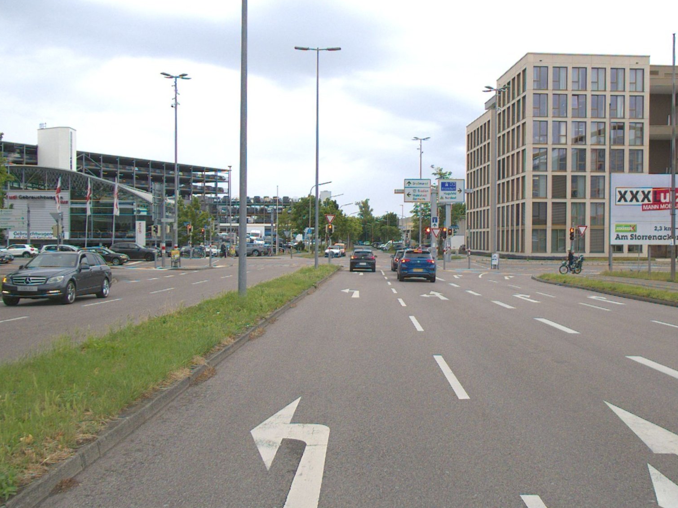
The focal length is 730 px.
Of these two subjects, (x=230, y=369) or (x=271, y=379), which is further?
(x=230, y=369)

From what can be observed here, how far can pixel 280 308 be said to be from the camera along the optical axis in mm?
16282

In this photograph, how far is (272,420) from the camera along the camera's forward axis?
6549 millimetres

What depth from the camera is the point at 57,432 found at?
17.5ft

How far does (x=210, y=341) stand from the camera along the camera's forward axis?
380 inches

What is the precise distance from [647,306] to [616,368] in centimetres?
1275

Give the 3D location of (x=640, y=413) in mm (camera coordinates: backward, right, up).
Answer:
(-6796, 2878, -1457)

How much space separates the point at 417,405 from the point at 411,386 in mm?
954

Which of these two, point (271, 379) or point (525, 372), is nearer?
point (271, 379)

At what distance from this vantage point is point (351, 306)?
61.5 feet

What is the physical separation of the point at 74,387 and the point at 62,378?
562 millimetres

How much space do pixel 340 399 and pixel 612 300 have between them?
18.3 m

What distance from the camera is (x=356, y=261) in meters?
47.6

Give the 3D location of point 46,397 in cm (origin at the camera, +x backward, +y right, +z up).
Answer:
(-627, -246, -116)

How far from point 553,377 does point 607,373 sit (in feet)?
2.97

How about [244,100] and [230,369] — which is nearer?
[230,369]

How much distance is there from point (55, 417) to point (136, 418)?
0.94 m

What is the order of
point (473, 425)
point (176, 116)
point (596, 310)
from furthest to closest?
1. point (176, 116)
2. point (596, 310)
3. point (473, 425)

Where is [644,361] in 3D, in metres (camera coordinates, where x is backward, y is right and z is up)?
(-10.05, 4.31, -1.45)

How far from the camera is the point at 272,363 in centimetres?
954

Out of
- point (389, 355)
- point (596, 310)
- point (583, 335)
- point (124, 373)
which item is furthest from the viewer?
point (596, 310)

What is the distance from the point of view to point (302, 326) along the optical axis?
13.8 meters

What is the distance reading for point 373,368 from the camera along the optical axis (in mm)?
9348
